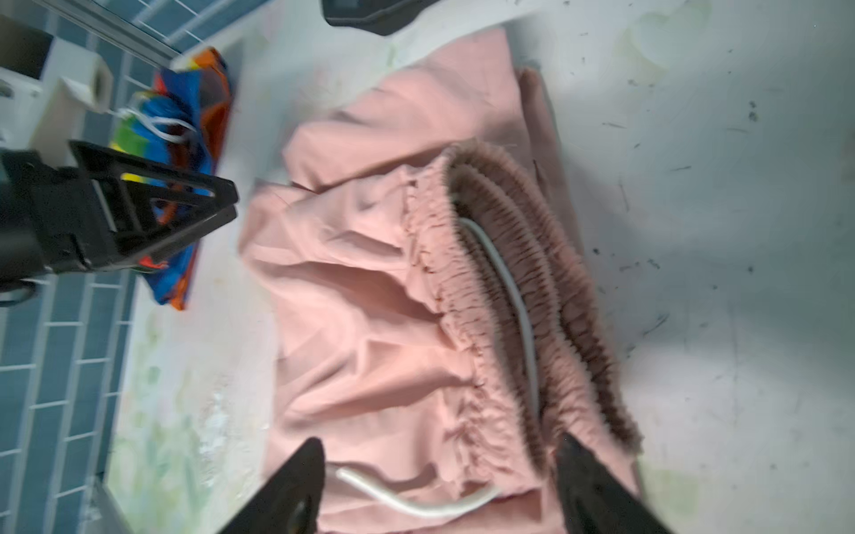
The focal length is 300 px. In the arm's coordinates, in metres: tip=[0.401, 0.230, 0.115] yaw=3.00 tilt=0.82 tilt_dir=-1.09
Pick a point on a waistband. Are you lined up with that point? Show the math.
Waistband: at (509, 286)
Going straight down, the gripper lands at: (477, 420)
Gap right in the picture ≈ 0.015 m
Gap up in the picture ≈ 0.052 m
Picture right, in the arm's axes = (cos(yaw), sin(yaw)) = (cos(3.00), sin(3.00)) = (-0.990, 0.141)
Picture up, in the arm's axes = (-sin(yaw), cos(yaw)) = (-0.141, -0.990)
Move = gap right × picture right + gap up × picture up = 0.015 × (-0.990, 0.141) + 0.052 × (-0.141, -0.990) = (-0.022, -0.049) m
Goal = tip + move = (0.401, 0.230) + (-0.022, -0.049) = (0.379, 0.181) m
Length of the move = √((-0.022)² + (-0.049)²) = 0.054 m
Lined up (within 0.02 m)? 0.054 ≥ 0.02, so no
